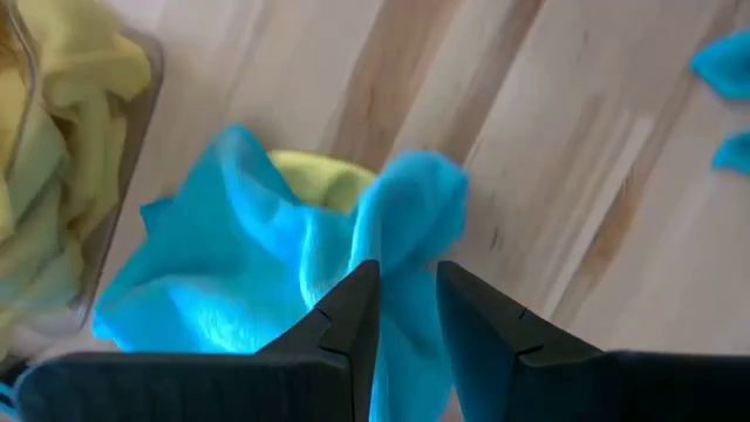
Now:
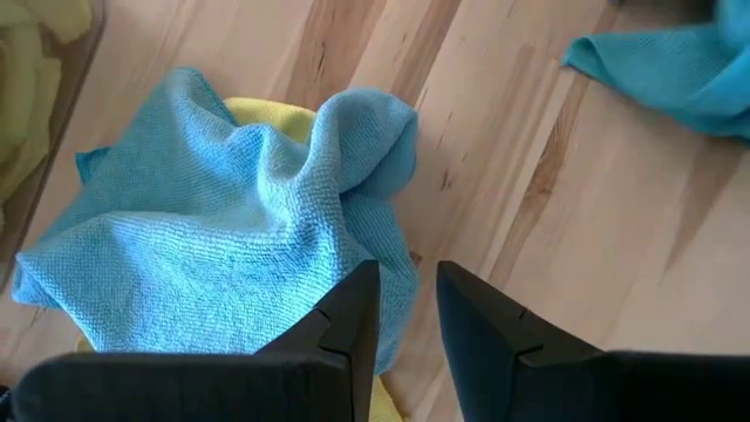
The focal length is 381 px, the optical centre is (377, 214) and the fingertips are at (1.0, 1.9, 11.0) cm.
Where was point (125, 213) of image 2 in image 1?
[184, 280]
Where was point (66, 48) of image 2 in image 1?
[130, 104]
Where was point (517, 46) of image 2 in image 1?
[584, 97]
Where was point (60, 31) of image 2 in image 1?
[123, 92]
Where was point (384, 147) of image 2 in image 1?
[430, 221]
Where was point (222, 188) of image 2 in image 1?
[269, 258]
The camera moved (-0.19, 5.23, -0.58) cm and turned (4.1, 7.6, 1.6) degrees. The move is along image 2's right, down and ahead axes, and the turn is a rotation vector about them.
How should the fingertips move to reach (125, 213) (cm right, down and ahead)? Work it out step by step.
Match in image 1: (184, 280)
Lens distortion: small
Without the rotation = (184, 280) rotated by (-4.1, -7.6, -1.6) degrees = (114, 322)
Disparity in y = 322 - 213 = 109 px
Pixels from centre = 322 - 214 = 108 px
Depth = (focal length * move down - pixels from centre * move ahead) / disparity = (381 * 5.23 - 108 * (-0.58)) / 109 = (1992.63 - (-62.64)) / 109 = 2055.27 / 109 = 18.9 cm
Right of the camera ~ -12.7 cm
Down from the camera ~ 0.0 cm
Offset = (right, down, depth) - fingertips = (-12.7, 0.0, 18.9) - (1.0, 1.9, 11.0) = (-13.7, -1.9, 7.9) cm
Between the fingers? no
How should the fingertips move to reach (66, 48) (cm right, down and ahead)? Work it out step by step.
Match in image 1: (130, 104)
Lens distortion: small
Without the rotation = (130, 104) rotated by (-4.1, -7.6, -1.6) degrees = (54, 131)
Disparity in y = 131 - 48 = 83 px
Pixels from centre = 131 - 214 = -83 px
Depth = (focal length * move down - pixels from centre * move ahead) / disparity = (381 * 5.23 - (-83) * (-0.58)) / 83 = (1992.63 - 48.14) / 83 = 1944.49 / 83 = 23.4 cm
Right of the camera ~ -19.4 cm
Down from the camera ~ -10.3 cm
Offset = (right, down, depth) - fingertips = (-19.4, -10.3, 23.4) - (1.0, 1.9, 11.0) = (-20.4, -12.2, 12.4) cm
Between the fingers? no
